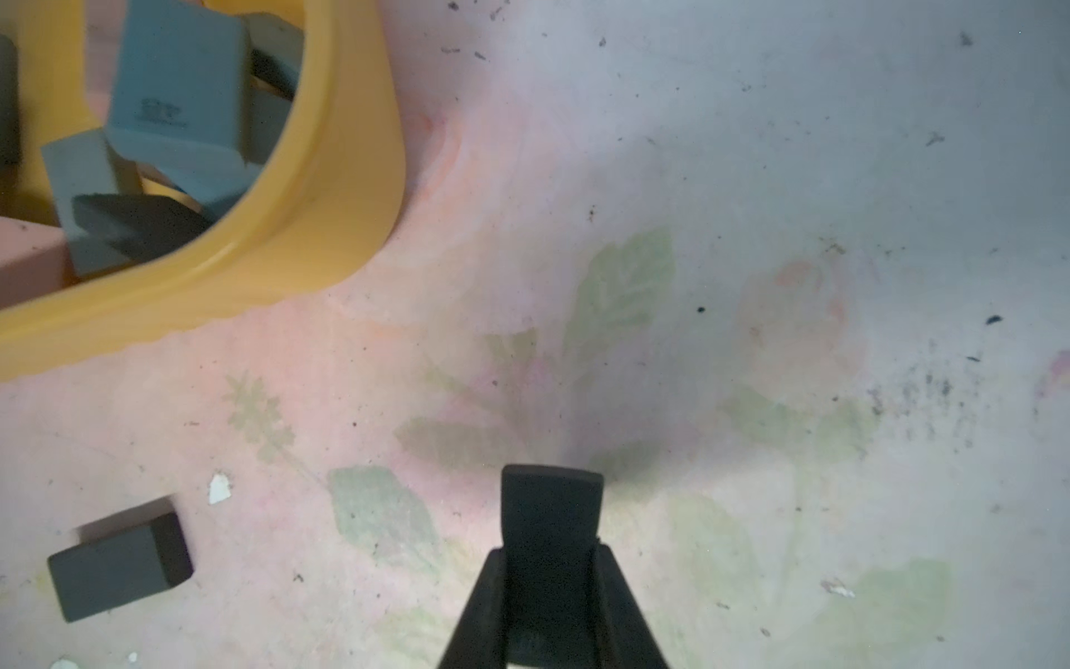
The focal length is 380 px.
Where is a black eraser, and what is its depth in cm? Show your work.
Position in the image: (109, 572)
Opposite edges: (110, 536), (132, 601)
Apparent size = sqrt((132 - 110)**2 + (601 - 536)**2) = 69 px
True size ~ 2.4 cm
Distance = focal length * true size / apparent size = 380 * 2.4 / 69 = 13.2 cm
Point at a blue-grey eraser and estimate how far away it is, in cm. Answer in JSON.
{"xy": [95, 170], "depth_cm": 13.2}
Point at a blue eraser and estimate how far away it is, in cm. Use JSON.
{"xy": [180, 93], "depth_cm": 9.5}
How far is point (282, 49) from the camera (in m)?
0.118
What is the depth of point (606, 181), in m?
0.135
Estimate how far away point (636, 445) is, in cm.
13.5
